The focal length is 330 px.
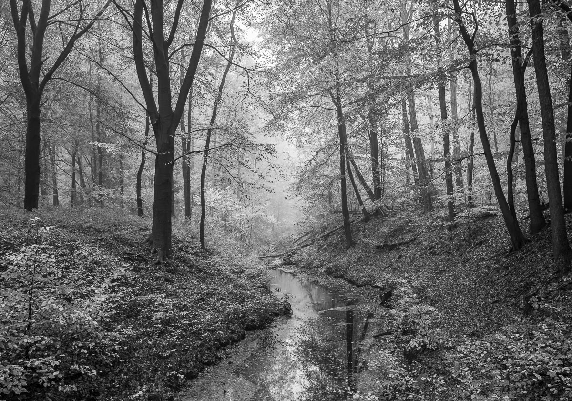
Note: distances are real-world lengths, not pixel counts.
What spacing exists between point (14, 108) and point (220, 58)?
38.5ft

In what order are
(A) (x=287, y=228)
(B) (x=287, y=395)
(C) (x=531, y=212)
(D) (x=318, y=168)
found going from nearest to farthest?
1. (B) (x=287, y=395)
2. (C) (x=531, y=212)
3. (D) (x=318, y=168)
4. (A) (x=287, y=228)

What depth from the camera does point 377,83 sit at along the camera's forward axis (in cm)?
984

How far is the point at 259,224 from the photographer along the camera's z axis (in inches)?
1454

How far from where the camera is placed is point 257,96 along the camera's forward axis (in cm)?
1390

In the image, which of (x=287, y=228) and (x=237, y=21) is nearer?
(x=237, y=21)

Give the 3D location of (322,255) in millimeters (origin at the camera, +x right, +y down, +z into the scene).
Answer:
(2293, 3477, 20719)

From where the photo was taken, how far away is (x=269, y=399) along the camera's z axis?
567cm

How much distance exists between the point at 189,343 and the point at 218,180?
7310 millimetres

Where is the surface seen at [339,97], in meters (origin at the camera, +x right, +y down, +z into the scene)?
(2.75, -5.25, 16.88)

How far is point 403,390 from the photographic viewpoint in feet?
18.0

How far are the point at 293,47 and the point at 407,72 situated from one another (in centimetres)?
824

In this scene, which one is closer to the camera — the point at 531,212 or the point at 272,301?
the point at 531,212

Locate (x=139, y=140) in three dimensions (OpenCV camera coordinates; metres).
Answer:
(-5.36, -2.18, 12.05)

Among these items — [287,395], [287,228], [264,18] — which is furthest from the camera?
[287,228]

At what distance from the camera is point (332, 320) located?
10.1m

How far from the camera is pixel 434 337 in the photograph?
6809 millimetres

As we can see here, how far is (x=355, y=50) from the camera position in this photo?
11289 mm

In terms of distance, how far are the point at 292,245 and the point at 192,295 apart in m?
18.4

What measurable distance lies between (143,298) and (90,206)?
19.7 m

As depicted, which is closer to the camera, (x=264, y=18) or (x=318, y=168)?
(x=264, y=18)

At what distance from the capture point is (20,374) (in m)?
3.67

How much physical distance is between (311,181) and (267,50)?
806cm
